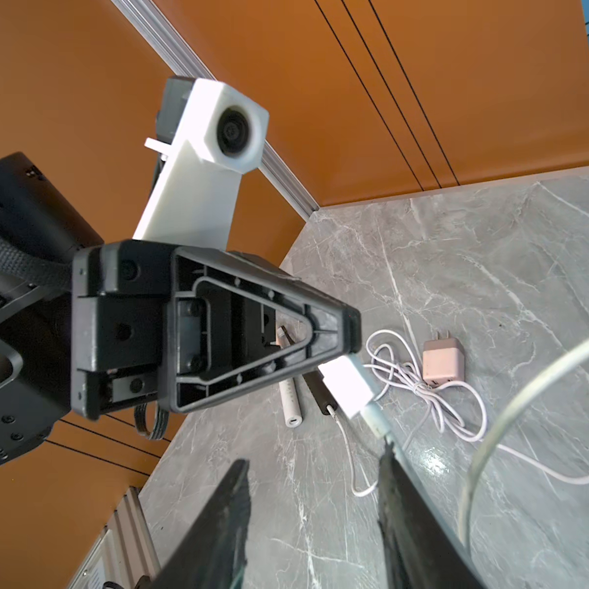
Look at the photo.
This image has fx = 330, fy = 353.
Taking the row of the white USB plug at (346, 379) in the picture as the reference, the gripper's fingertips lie below it.
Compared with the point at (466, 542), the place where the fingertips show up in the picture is higher.
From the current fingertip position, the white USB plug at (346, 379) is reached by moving 1.0 cm right, 0.7 cm up and 3.0 cm forward.
